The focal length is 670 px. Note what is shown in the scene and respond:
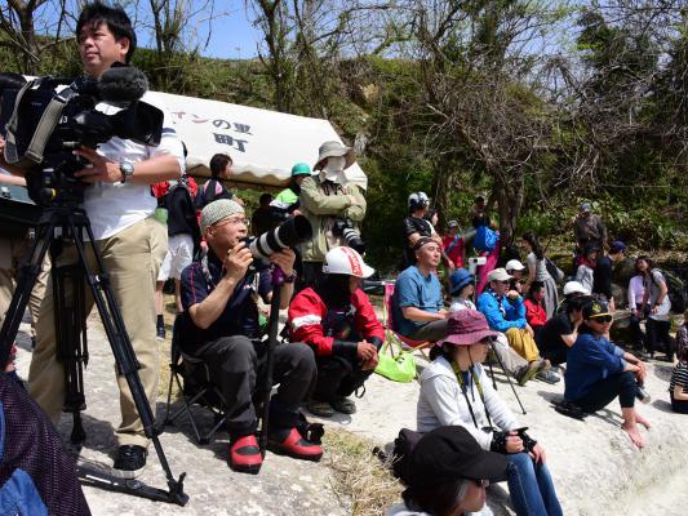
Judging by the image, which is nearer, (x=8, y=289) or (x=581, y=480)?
(x=8, y=289)

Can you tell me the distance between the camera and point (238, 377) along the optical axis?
11.5 feet

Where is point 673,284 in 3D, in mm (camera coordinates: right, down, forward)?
(5031, 405, 10299)

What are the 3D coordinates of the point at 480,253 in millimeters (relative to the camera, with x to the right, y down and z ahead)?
(1931, -64, 9478)

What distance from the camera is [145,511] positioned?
282 centimetres

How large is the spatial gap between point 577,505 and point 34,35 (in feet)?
41.5

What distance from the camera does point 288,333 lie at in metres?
4.80

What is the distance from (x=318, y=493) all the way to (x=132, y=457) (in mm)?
1021

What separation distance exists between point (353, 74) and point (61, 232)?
13.8m

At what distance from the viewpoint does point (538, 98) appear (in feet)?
36.7

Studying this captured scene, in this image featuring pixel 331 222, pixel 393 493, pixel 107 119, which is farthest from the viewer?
pixel 331 222

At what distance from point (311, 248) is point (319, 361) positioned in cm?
164

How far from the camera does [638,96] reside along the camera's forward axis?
429 inches

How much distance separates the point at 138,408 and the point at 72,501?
1.36 meters

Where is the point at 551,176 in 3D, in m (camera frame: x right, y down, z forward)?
(3.38, -1.34, 10.95)

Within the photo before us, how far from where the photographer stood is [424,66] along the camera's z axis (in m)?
11.0

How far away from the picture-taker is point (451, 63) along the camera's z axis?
38.1ft

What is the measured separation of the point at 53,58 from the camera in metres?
14.0

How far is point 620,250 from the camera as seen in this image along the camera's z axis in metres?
9.92

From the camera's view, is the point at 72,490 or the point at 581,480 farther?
the point at 581,480

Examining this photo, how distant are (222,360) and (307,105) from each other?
1198 centimetres

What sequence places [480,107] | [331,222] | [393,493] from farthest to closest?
[480,107]
[331,222]
[393,493]
